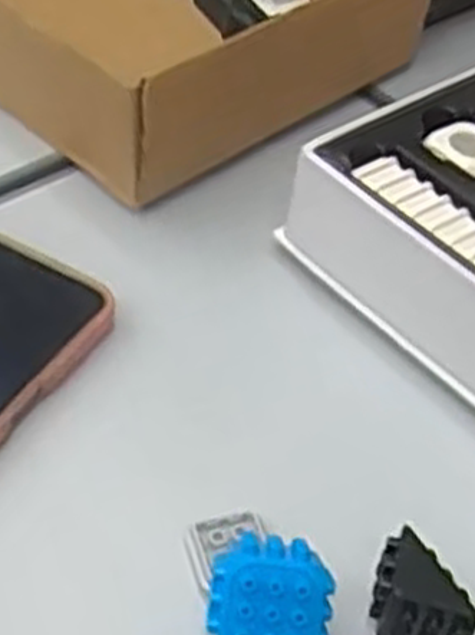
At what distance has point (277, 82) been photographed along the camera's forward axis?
50.3 cm

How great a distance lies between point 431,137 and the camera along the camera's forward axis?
46.4 centimetres

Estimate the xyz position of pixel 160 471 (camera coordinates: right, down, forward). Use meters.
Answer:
(-0.029, 0.057, 0.396)

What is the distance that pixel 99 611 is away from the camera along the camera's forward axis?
1.153ft

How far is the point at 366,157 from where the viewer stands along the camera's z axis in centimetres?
44.6

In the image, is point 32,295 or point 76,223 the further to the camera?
point 76,223

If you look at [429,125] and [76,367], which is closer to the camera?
[76,367]

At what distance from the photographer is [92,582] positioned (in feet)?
1.17

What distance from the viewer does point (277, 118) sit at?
1.709 feet

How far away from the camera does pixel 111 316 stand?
431mm

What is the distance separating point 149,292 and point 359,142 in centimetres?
10.9

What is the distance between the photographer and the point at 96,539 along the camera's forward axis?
0.37 m

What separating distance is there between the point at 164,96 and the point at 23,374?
0.437 feet

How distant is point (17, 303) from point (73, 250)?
0.05 m

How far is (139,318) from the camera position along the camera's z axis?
1.467ft

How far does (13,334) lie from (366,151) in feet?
0.54

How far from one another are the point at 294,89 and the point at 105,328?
0.16 meters

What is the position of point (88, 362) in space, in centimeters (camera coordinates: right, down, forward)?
(-6.0, 1.8, 42.3)

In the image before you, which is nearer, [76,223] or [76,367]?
[76,367]

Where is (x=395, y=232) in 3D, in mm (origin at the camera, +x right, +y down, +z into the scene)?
(62, -34, 424)

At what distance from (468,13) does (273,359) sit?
315 millimetres
